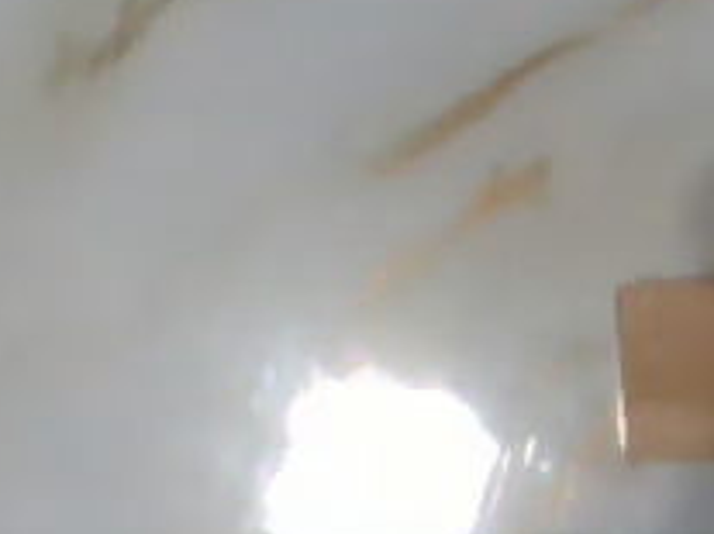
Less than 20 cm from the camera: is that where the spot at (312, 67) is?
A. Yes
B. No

B

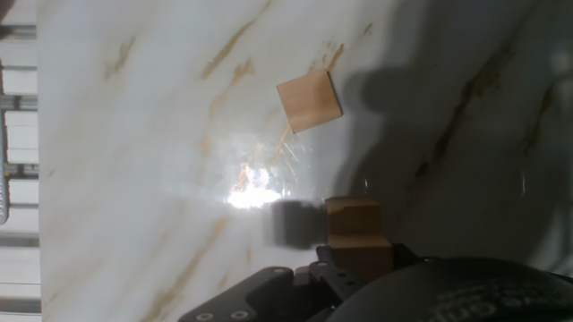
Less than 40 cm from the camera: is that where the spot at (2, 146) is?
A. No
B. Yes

B

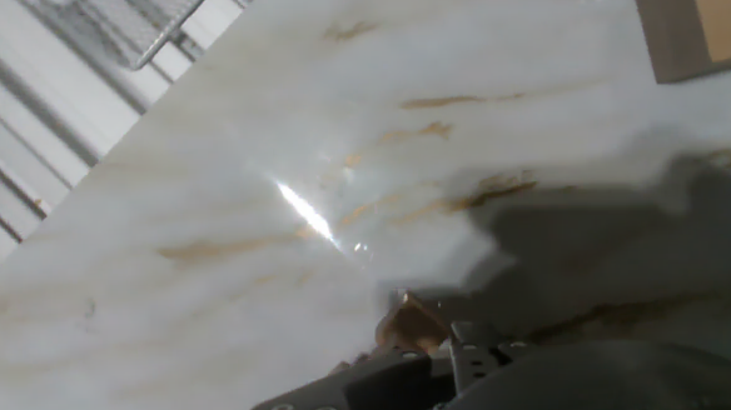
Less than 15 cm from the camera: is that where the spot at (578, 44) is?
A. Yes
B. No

B

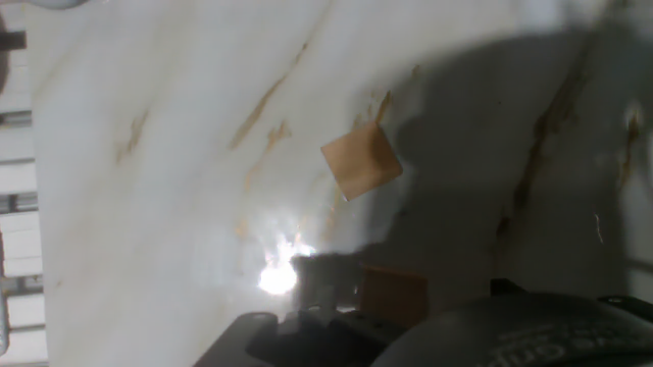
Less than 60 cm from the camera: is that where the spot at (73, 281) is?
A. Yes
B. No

A

